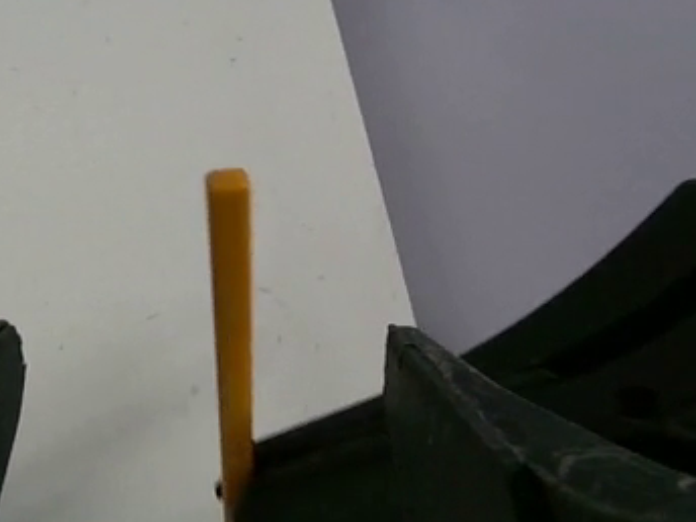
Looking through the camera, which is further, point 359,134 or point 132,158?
point 359,134

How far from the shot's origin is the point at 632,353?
170 mm

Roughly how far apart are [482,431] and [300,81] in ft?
1.86

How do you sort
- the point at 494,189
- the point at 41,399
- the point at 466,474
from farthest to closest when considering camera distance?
the point at 494,189
the point at 41,399
the point at 466,474

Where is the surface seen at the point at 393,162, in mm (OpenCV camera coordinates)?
(42, -96, 792)

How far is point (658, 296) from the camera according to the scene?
0.572 ft

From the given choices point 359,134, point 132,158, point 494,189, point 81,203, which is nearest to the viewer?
point 81,203

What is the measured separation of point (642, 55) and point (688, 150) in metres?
0.09

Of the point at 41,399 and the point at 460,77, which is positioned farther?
the point at 460,77

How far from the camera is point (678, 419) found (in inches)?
6.15

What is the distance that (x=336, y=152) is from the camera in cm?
67.0

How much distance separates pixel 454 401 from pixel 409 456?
2.3 cm

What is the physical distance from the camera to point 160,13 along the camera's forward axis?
1.594 feet

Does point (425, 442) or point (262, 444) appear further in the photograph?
point (262, 444)

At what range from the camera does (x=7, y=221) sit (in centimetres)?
35.1

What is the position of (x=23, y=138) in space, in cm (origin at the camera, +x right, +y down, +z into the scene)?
(-15.8, -6.0, 36.8)

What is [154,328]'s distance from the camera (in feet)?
1.41

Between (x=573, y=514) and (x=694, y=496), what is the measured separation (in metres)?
0.01

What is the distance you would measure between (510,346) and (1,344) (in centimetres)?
10.7

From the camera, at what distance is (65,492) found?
1.172 feet

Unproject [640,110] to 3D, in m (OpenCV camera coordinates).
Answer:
(0.240, -0.126, 0.700)

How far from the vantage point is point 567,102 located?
0.72 meters

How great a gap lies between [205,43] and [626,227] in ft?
1.33
